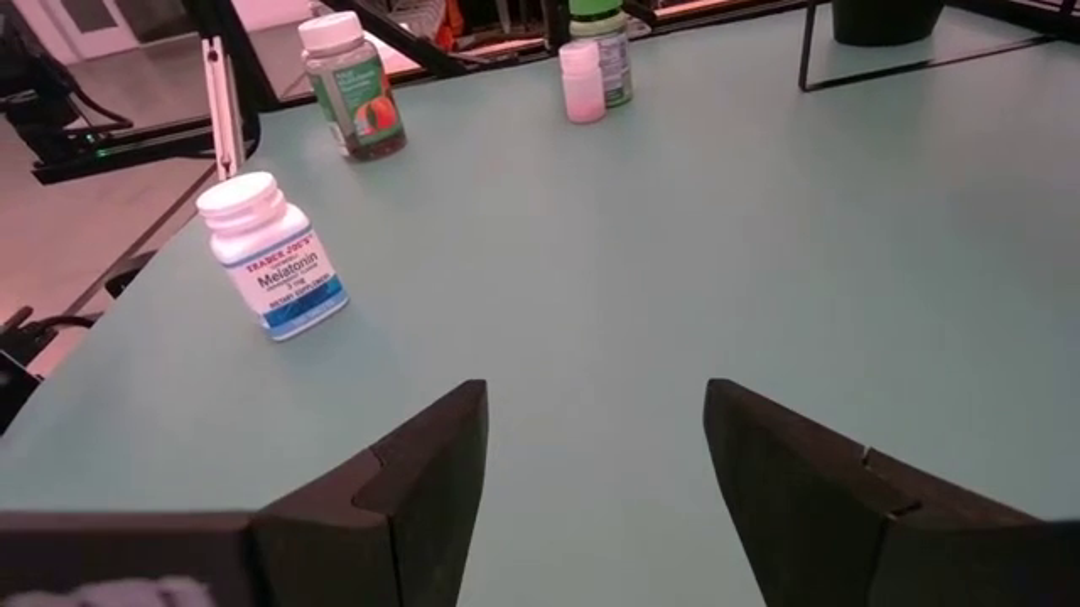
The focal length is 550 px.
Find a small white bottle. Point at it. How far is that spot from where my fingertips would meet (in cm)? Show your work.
Where the fingertips would meet: at (595, 399), depth ≈ 10.9 cm
Small white bottle: at (267, 250), depth ≈ 28.1 cm
Ahead = object depth − fingertip depth = 28.1 − 10.9 = 17.2 cm
Right of the fingertips ≈ -15.3 cm
Down from the fingertips ≈ -4.8 cm
Straight-line distance = √(ahead² + right² + down²) = √(17.2² + (-15.3)² + (-4.8)²) = 23.5 cm
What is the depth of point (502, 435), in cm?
23.0
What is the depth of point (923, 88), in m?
0.412
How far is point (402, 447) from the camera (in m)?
0.074
